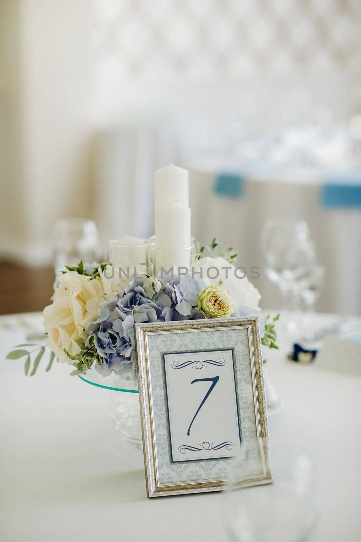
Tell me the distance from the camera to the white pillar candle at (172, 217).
About 1.068 m from the camera.
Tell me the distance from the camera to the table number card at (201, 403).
About 1.003 m from the camera.
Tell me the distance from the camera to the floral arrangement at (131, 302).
About 1.029 m from the camera.
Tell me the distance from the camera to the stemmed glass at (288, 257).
About 1.543 m from the camera.
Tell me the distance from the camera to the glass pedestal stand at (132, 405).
About 1.118 m from the camera.
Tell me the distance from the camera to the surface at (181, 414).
About 0.995 m from the camera.
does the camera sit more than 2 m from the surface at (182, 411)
no
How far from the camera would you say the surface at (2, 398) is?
I'd estimate 1.241 m.
